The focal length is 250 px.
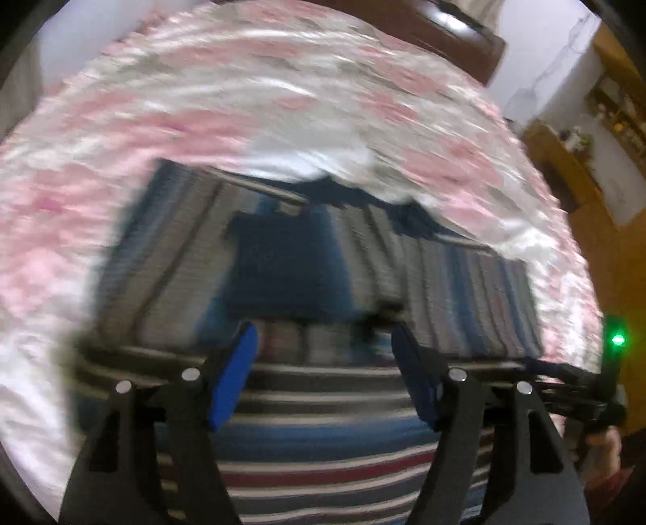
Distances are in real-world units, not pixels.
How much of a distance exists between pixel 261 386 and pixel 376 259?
153 millimetres

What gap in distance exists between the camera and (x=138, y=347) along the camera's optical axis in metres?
0.125

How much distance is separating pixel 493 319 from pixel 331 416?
23.7 cm

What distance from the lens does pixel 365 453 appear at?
0.473ft

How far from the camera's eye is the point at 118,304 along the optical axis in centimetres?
12.8

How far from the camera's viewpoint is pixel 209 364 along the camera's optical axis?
77 millimetres

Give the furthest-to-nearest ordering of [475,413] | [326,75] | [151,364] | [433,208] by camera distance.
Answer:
[326,75] > [433,208] > [151,364] > [475,413]

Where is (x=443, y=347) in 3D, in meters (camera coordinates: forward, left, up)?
(0.216, -0.117, -0.080)

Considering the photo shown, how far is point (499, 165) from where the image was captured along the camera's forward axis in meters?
0.527

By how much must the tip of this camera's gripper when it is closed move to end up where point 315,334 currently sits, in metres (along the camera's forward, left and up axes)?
(0.050, 0.006, -0.016)

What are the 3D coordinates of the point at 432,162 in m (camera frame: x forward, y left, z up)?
(0.406, -0.203, 0.196)

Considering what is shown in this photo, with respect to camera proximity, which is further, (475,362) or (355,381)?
(475,362)

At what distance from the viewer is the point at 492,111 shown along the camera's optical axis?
900mm

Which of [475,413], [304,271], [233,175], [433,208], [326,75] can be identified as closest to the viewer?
[475,413]

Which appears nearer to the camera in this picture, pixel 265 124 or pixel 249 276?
pixel 249 276

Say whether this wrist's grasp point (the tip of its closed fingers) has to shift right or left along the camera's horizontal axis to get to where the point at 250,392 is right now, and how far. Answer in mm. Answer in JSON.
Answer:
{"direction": "left", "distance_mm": 49}

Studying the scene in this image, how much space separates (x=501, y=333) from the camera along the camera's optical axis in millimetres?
249

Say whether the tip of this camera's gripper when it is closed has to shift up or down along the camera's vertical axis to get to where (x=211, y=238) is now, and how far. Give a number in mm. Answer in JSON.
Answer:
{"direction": "up", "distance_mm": 57}

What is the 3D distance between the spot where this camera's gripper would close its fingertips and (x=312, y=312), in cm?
5.8

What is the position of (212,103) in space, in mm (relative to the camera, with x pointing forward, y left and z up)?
(283, 166, 241)

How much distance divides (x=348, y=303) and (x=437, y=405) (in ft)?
0.463

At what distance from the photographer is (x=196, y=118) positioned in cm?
25.6

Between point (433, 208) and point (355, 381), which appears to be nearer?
point (355, 381)

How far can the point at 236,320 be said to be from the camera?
0.546 ft

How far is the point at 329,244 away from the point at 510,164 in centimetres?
75.2

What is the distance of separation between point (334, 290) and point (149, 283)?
148mm

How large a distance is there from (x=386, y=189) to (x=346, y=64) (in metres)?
0.526
